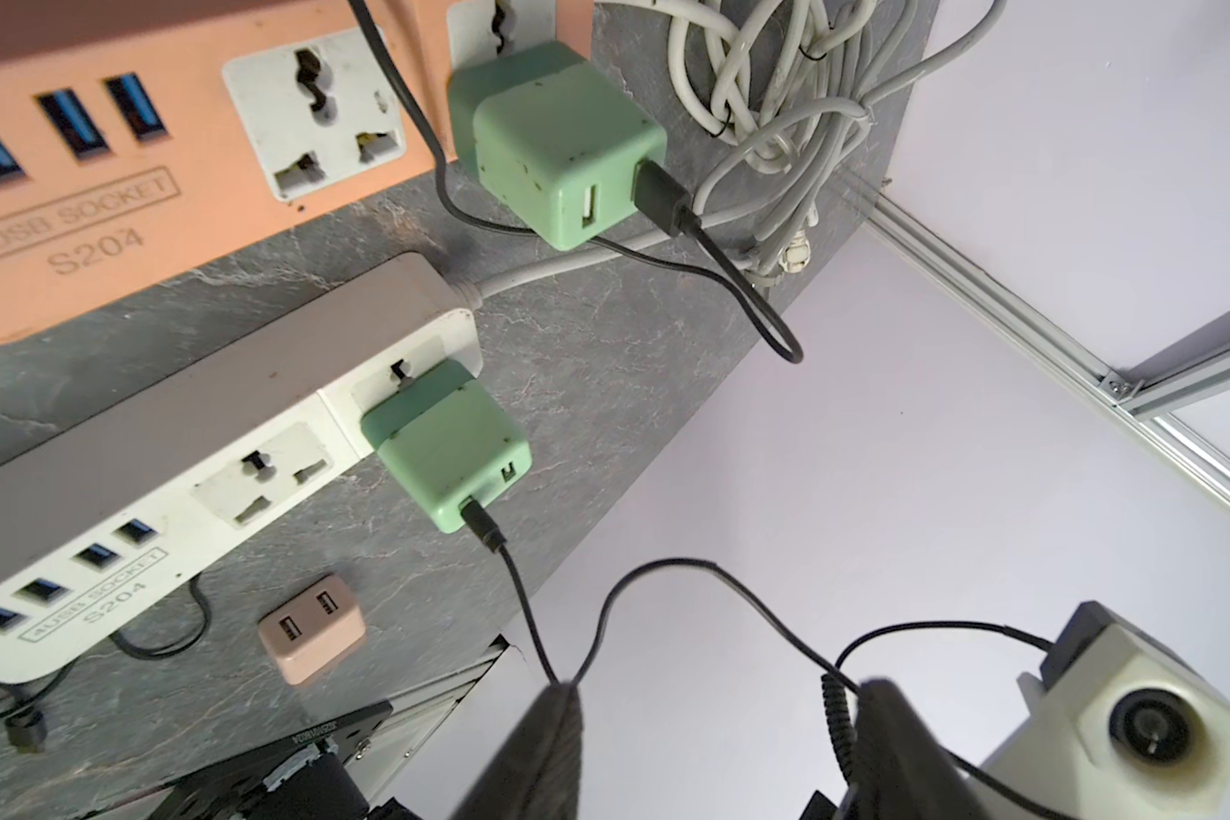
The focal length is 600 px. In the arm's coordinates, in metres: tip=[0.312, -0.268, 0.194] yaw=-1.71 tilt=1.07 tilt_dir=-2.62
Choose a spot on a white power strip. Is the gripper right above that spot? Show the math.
White power strip: at (34, 558)
Going straight down, the gripper lands at: (204, 179)
Gap right in the picture: about -0.096 m
Gap up in the picture: about -0.053 m
Picture right, in the arm's axes = (cos(yaw), sin(yaw)) = (cos(-1.71), sin(-1.71)) = (-0.139, -0.990)
Picture up, in the arm's axes = (-sin(yaw), cos(yaw)) = (0.990, -0.139)
Move = gap right * picture right + gap up * picture up = -0.096 * (-0.139, -0.990) + (-0.053) * (0.990, -0.139) = (-0.039, 0.102) m
Goal = tip + move = (0.312, -0.268) + (-0.039, 0.102) = (0.273, -0.166) m
Length of the move = sqrt((-0.039)^2 + 0.102^2) = 0.109 m
Lined up (within 0.02 m)? 0.109 >= 0.02, so no
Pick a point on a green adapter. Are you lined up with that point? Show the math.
Green adapter: at (553, 137)
Going straight down, the gripper lands at: (204, 179)
Gap right in the picture: about 0.063 m
Gap up in the picture: about -0.016 m (measured parallel to the ground, though from here the point appears above the landing spot)
Picture right, in the arm's axes = (cos(yaw), sin(yaw)) = (cos(-1.71), sin(-1.71)) = (-0.139, -0.990)
Picture up, in the arm's axes = (-sin(yaw), cos(yaw)) = (0.990, -0.139)
Move = gap right * picture right + gap up * picture up = 0.063 * (-0.139, -0.990) + (-0.016) * (0.990, -0.139) = (-0.025, -0.060) m
Goal = tip + move = (0.312, -0.268) + (-0.025, -0.060) = (0.287, -0.328) m
Length of the move = sqrt((-0.025)^2 + (-0.060)^2) = 0.065 m
Lined up (within 0.02 m)? 0.065 >= 0.02, so no
